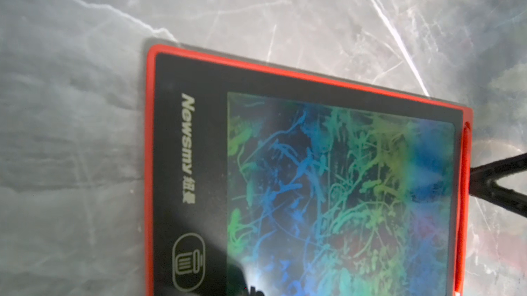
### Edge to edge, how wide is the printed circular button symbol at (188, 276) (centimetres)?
1.2 centimetres

